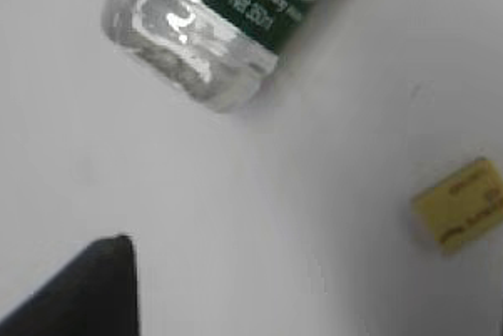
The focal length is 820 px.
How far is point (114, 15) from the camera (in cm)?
27.1
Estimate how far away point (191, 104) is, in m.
0.31
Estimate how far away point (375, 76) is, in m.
0.31
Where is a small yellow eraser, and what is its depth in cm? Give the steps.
Position in the image: (470, 203)
Endpoints: (448, 179), (481, 233)
Apparent size = sqrt((481 - 448)^2 + (233 - 179)^2) = 63 px
True size ≈ 2.2 cm
Distance = focal length * true size / apparent size = 820 * 2.2 / 63 = 28.6 cm
